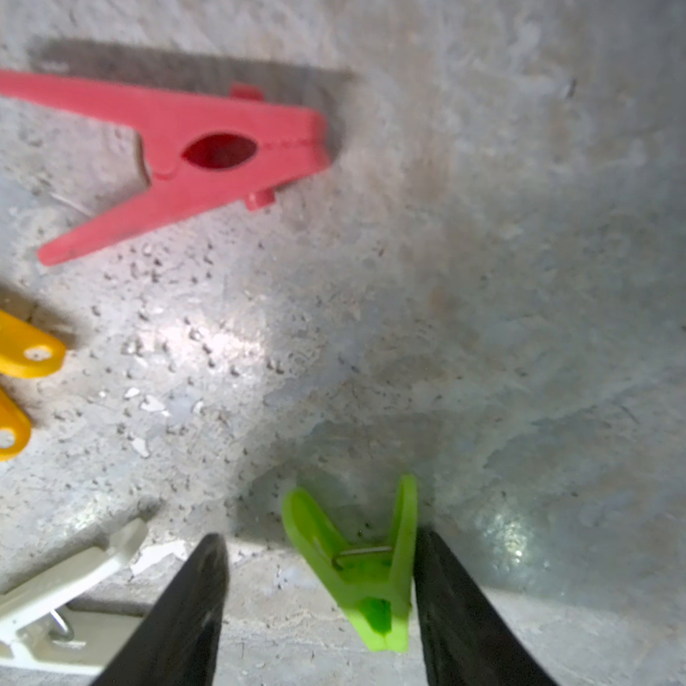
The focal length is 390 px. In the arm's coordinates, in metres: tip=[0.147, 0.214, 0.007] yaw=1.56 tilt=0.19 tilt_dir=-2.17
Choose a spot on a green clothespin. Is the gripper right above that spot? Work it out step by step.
Green clothespin: pixel (359, 569)
Where the gripper would land: (313, 557)
Gap right in the picture ≈ 0.011 m
Gap up in the picture ≈ 0.000 m
Picture right, in the arm's axes = (cos(yaw), sin(yaw)) = (cos(1.56), sin(1.56)) = (0.011, 1.000)
Picture up, in the arm's axes = (-sin(yaw), cos(yaw)) = (-1.000, 0.011)
Move = gap right * picture right + gap up * picture up = 0.011 * (0.011, 1.000) + 0.000 * (-1.000, 0.011) = (0.000, 0.011) m
Target = tip + move = (0.147, 0.214) + (0.000, 0.011) = (0.147, 0.225) m
Distance to move = sqrt(0.000^2 + 0.011^2) = 0.011 m
Lined up (within 0.02 m)? 0.011 < 0.02, so yes
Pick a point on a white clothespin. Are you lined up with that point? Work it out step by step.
White clothespin: pixel (58, 598)
Where the gripper would land: (313, 557)
Gap right in the picture ≈ -0.067 m
Gap up in the picture ≈ -0.015 m
Picture right, in the arm's axes = (cos(yaw), sin(yaw)) = (cos(1.56), sin(1.56)) = (0.011, 1.000)
Picture up, in the arm's axes = (-sin(yaw), cos(yaw)) = (-1.000, 0.011)
Move = gap right * picture right + gap up * picture up = -0.067 * (0.011, 1.000) + (-0.015) * (-1.000, 0.011) = (0.014, -0.067) m
Target = tip + move = (0.147, 0.214) + (0.014, -0.067) = (0.161, 0.147) m
Distance to move = sqrt(0.014^2 + (-0.067)^2) = 0.068 m
Lined up (within 0.02 m)? 0.068 >= 0.02, so no
